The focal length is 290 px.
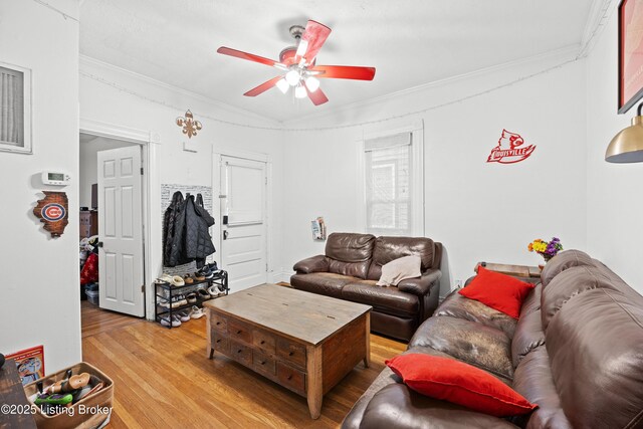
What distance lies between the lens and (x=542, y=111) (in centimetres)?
287

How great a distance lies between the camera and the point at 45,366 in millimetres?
1922

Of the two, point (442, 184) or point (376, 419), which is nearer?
point (376, 419)

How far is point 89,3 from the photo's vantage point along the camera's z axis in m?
2.07

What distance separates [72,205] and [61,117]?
615 mm

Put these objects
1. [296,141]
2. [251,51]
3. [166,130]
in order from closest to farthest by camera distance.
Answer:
[251,51] < [166,130] < [296,141]

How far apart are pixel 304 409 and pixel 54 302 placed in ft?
6.06

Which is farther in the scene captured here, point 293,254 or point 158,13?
point 293,254

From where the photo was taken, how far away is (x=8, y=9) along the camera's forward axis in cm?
176

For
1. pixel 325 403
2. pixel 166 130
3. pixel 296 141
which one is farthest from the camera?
pixel 296 141

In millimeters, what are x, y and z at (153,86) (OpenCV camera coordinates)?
(-1933, -1465, 3277)

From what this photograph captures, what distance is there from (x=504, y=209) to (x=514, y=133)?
0.81m

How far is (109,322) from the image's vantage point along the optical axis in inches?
128

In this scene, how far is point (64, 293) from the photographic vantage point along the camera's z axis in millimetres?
2004

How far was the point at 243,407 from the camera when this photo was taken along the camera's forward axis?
186cm

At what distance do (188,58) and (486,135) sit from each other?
3.24 m

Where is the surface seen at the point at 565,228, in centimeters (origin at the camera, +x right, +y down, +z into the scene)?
(238, 14, 279)

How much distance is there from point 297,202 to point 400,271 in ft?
7.49

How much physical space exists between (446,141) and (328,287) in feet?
7.31

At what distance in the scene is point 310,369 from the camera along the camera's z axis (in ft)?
5.72

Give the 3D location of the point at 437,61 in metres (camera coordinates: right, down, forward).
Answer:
(1.20, -1.58, 2.95)

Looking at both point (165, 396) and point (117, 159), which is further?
point (117, 159)

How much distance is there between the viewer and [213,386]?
6.78 feet
